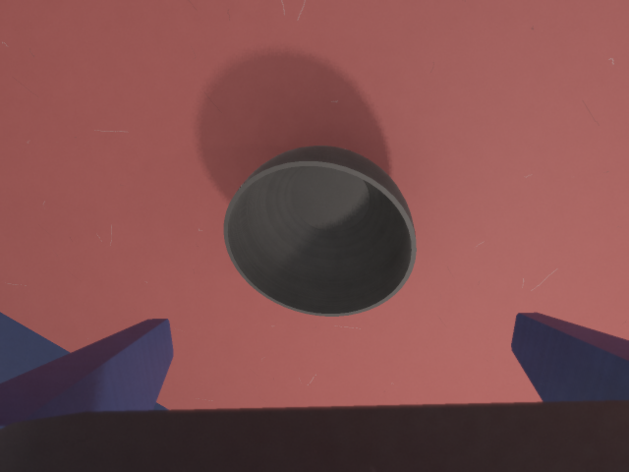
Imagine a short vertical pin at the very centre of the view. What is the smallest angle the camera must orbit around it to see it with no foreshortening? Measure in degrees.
52
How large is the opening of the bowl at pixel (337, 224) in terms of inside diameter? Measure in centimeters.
9.9
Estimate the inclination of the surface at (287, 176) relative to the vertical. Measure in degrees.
44
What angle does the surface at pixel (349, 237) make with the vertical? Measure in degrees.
46
